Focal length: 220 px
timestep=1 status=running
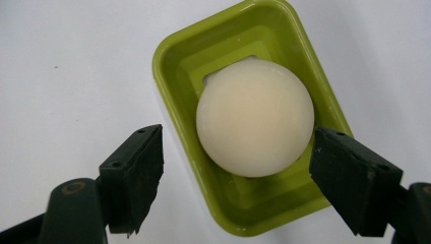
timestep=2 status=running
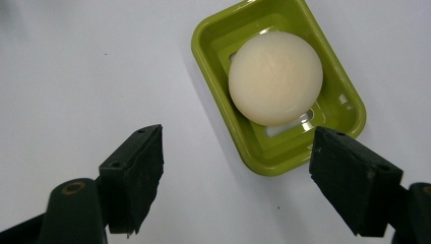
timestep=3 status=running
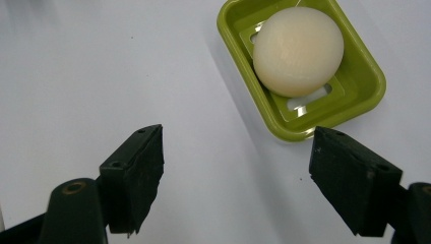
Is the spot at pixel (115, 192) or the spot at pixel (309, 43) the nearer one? The spot at pixel (115, 192)
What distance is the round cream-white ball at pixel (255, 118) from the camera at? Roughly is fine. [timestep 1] 12 cm
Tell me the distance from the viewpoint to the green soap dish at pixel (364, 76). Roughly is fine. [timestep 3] 17 cm
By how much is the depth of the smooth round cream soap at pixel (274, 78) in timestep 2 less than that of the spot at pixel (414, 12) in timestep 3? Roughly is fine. 5 cm
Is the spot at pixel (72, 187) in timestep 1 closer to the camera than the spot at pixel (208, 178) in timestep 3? Yes
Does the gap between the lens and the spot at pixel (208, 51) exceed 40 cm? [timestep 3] No
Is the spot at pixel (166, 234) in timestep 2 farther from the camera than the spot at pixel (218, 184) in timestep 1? Yes
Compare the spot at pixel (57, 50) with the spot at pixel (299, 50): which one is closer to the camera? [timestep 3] The spot at pixel (299, 50)
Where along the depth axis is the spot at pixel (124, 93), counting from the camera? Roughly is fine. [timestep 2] 20 cm
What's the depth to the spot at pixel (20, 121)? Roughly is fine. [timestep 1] 18 cm
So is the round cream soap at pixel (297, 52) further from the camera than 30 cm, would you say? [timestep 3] No
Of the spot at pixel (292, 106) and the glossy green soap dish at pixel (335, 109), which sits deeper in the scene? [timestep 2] The glossy green soap dish at pixel (335, 109)
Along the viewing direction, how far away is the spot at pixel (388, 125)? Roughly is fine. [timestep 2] 18 cm
